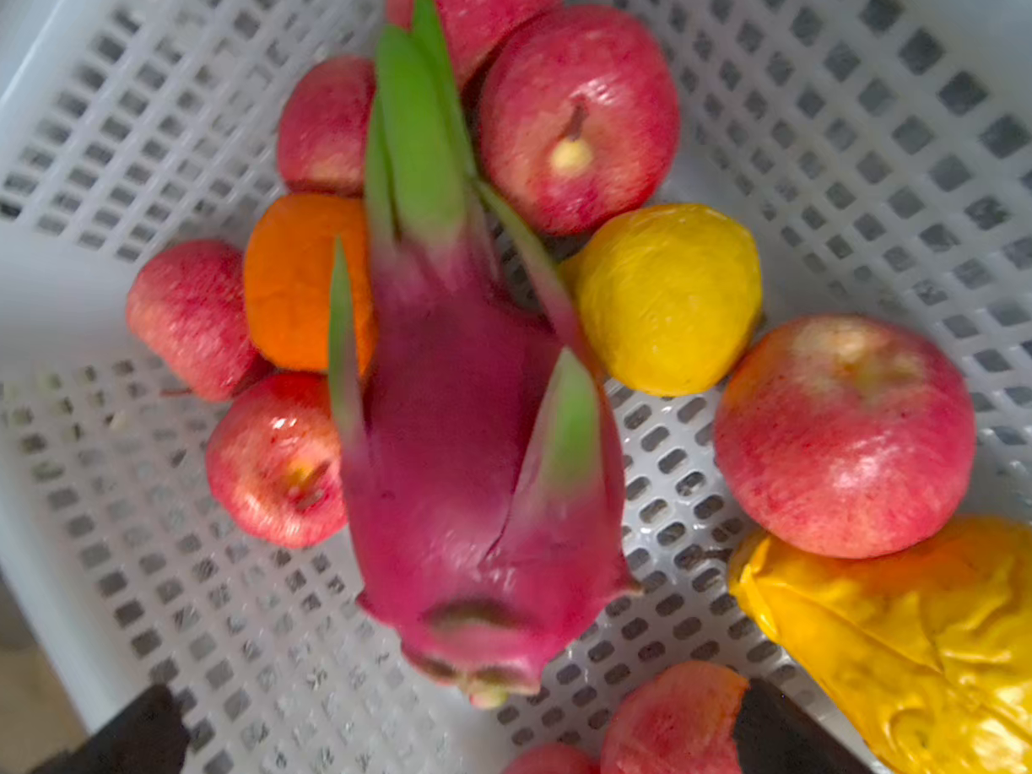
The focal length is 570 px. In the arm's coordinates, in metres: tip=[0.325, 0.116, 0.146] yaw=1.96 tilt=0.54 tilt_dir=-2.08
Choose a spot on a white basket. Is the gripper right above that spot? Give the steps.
White basket: at (994, 164)
Spot straight below the gripper: (523, 608)
Error right in the image ≈ 0.089 m
Error up in the image ≈ 0.091 m
Image right, in the arm's axes = (cos(yaw), sin(yaw)) = (cos(1.96), sin(1.96)) = (-0.379, 0.925)
Image up, in the arm's axes = (-sin(yaw), cos(yaw)) = (-0.925, -0.379)
Move = error right × image right + error up × image up = 0.089 × (-0.379, 0.925) + 0.091 × (-0.925, -0.379) = (-0.118, 0.048) m
Goal = tip + move = (0.325, 0.116) + (-0.118, 0.048) = (0.207, 0.164) m
Length of the move = √((-0.118)² + 0.048²) = 0.127 m
Lined up (within 0.02 m)? 0.127 ≥ 0.02, so no
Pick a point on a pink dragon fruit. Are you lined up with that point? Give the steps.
Pink dragon fruit: at (461, 463)
Spot straight below the gripper: (523, 608)
Error right in the image ≈ -0.015 m
Error up in the image ≈ 0.033 m
Image right, in the arm's axes = (cos(yaw), sin(yaw)) = (cos(1.96), sin(1.96)) = (-0.379, 0.925)
Image up, in the arm's axes = (-sin(yaw), cos(yaw)) = (-0.925, -0.379)
Move = error right × image right + error up × image up = -0.015 × (-0.379, 0.925) + 0.033 × (-0.925, -0.379) = (-0.025, -0.026) m
Goal = tip + move = (0.325, 0.116) + (-0.025, -0.026) = (0.300, 0.090) m
Length of the move = √((-0.025)² + (-0.026)²) = 0.036 m
Lined up (within 0.02 m)? 0.036 ≥ 0.02, so no
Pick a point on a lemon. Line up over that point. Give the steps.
Lemon: at (669, 296)
Spot straight below the gripper: (523, 608)
Error right in the image ≈ 0.032 m
Error up in the image ≈ 0.072 m
Image right, in the arm's axes = (cos(yaw), sin(yaw)) = (cos(1.96), sin(1.96)) = (-0.379, 0.925)
Image up, in the arm's axes = (-sin(yaw), cos(yaw)) = (-0.925, -0.379)
Move = error right × image right + error up × image up = 0.032 × (-0.379, 0.925) + 0.072 × (-0.925, -0.379) = (-0.079, 0.002) m
Goal = tip + move = (0.325, 0.116) + (-0.079, 0.002) = (0.246, 0.118) m
Length of the move = √((-0.079)² + 0.002²) = 0.079 m
Already lined up (within 0.02 m)? 0.079 ≥ 0.02, so no
